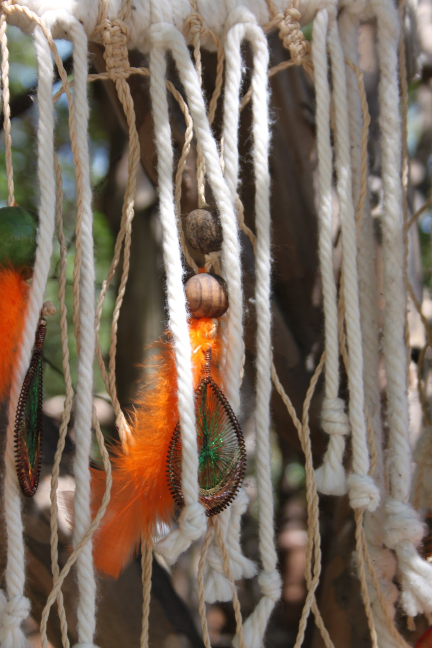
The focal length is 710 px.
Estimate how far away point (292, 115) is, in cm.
40.2
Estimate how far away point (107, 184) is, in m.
0.435
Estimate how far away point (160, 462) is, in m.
0.331
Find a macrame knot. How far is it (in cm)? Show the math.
Pixel: (335, 447)
Opposite edges: (331, 494), (337, 396)
Size in the image = √((337 − 331)² + (494 − 396)²) = 98 px
Actual size ≈ 4.7 cm
Distance = focal length × actual size ÷ size in the image = 710 × 4.7 ÷ 98 = 34.1 cm
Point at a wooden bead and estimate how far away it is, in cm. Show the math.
Pixel: (207, 295)
Opposite edges: (198, 274), (214, 317)
Size in the image = √((214 − 198)² + (317 − 274)²) = 46 px
Actual size ≈ 2.1 cm
Distance = focal length × actual size ÷ size in the image = 710 × 2.1 ÷ 46 = 32.4 cm
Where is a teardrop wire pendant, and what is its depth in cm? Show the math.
Pixel: (31, 418)
Opposite edges: (26, 496), (41, 316)
Size in the image = √((41 − 26)² + (496 − 316)²) = 181 px
Actual size ≈ 8.1 cm
Distance = focal length × actual size ÷ size in the image = 710 × 8.1 ÷ 181 = 31.8 cm
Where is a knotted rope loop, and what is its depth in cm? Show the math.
Pixel: (116, 47)
Opposite edges: (113, 20), (118, 78)
Size in the image = √((118 − 113)² + (78 − 20)²) = 58 px
Actual size ≈ 2.7 cm
Distance = focal length × actual size ÷ size in the image = 710 × 2.7 ÷ 58 = 33.1 cm
